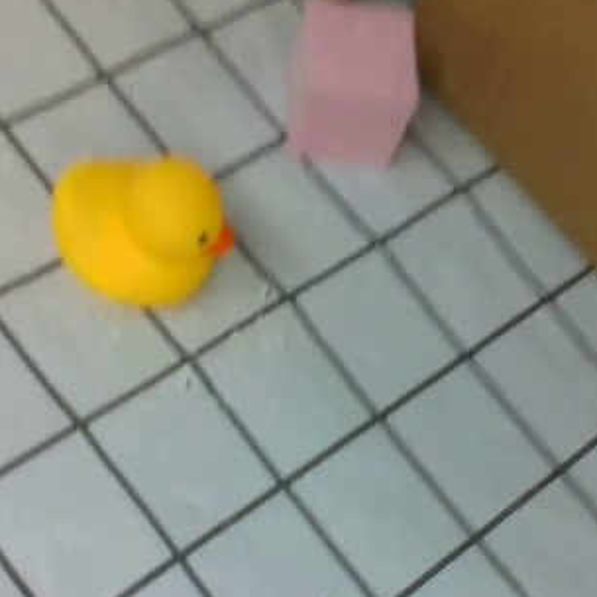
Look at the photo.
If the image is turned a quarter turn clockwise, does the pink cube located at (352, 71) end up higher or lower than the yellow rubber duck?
lower
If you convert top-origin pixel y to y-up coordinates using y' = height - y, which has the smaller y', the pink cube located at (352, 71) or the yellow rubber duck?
the yellow rubber duck
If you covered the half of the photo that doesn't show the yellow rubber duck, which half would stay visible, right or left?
left
